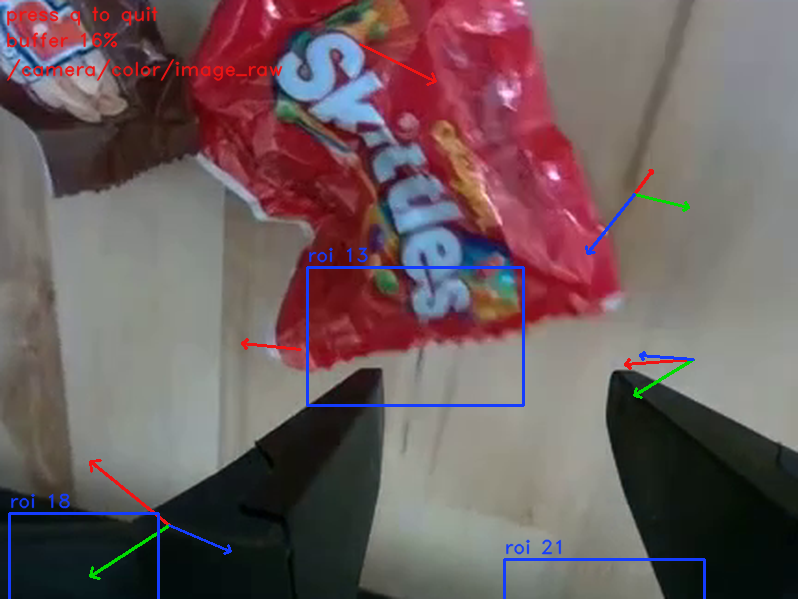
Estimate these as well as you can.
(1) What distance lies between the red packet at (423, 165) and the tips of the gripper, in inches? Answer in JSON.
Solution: {"result_in": 1.8}
